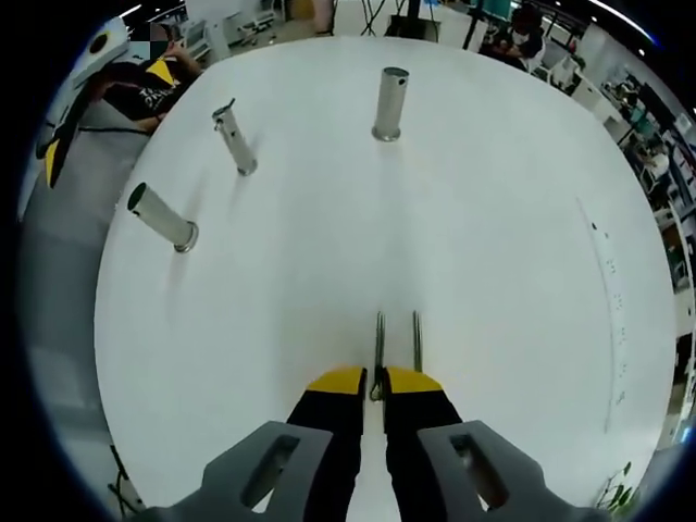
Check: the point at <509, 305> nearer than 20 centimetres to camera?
Yes
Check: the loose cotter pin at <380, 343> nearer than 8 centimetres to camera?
No
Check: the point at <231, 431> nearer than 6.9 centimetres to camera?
No
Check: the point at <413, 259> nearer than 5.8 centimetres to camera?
No
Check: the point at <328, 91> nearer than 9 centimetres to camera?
No
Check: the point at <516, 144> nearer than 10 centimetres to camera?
No
